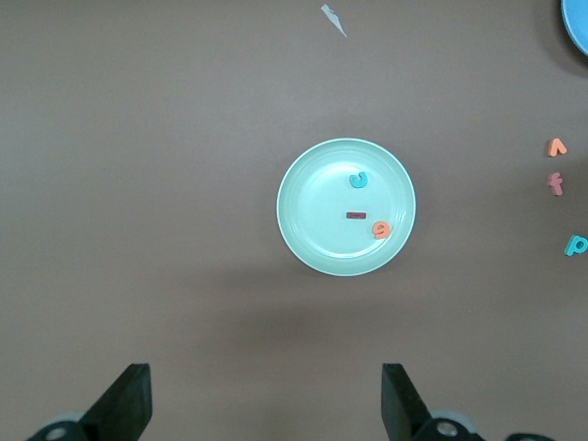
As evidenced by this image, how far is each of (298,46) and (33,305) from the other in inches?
22.58

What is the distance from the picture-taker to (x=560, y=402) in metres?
0.60

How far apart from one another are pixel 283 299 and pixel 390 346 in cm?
18.1

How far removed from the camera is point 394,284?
1.943ft

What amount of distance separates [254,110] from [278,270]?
0.786ft

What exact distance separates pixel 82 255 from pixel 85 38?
322mm

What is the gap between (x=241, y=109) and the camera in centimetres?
57.2

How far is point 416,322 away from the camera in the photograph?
59.7 cm

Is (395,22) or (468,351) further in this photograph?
(468,351)

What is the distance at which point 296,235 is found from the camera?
57.3 cm

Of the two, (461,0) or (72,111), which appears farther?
(72,111)

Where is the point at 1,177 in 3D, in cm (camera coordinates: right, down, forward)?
(-45.0, -6.6, 59.4)

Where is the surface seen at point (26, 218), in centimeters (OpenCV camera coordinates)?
(-41.5, -0.2, 60.0)

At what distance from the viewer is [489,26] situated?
1.795 ft

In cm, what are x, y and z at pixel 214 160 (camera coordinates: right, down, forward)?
(-11.8, -8.9, 58.1)

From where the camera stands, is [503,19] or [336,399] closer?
[503,19]

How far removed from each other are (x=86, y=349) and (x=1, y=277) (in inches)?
6.89

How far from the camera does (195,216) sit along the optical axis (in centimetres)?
59.1

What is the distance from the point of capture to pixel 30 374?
0.63 m

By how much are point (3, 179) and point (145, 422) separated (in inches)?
24.19

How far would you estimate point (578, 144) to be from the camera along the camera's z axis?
1.840ft
